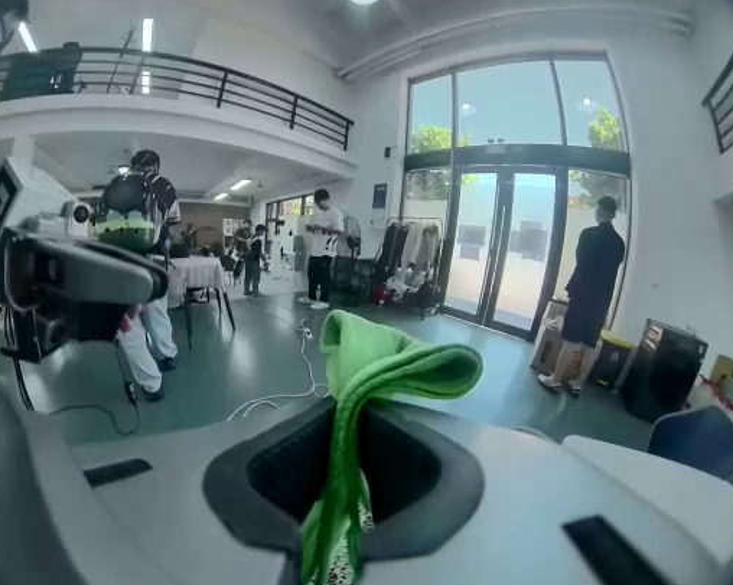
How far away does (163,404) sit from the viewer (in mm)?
925

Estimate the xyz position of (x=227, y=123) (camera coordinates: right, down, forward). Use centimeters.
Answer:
(-169.8, -213.7, 198.4)

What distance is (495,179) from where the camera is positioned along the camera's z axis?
2.691m

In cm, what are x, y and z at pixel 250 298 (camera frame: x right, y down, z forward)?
(-182.2, 10.4, 313.9)

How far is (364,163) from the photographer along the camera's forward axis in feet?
12.036

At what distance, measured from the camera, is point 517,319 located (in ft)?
9.020

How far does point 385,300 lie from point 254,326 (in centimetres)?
204.9

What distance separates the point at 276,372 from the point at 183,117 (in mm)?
3040

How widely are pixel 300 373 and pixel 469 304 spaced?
8.812 ft

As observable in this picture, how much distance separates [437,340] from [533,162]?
2.691 meters

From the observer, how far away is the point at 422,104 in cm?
310.8

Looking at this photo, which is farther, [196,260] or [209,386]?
[196,260]

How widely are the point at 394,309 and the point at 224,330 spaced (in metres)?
2.439

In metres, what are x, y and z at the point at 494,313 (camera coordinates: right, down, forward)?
(1.869, 0.304, 2.964)

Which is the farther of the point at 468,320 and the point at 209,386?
the point at 468,320

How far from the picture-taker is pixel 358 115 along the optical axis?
356.5 centimetres

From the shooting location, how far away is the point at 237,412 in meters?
1.063

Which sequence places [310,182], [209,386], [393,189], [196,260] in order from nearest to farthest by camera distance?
[209,386] < [196,260] < [393,189] < [310,182]

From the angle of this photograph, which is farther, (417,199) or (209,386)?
(417,199)

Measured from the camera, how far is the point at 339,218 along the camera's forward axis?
8.809 feet

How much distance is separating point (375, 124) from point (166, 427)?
477.7cm

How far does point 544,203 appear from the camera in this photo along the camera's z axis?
233.2 centimetres

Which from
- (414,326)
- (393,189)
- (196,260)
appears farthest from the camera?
(393,189)
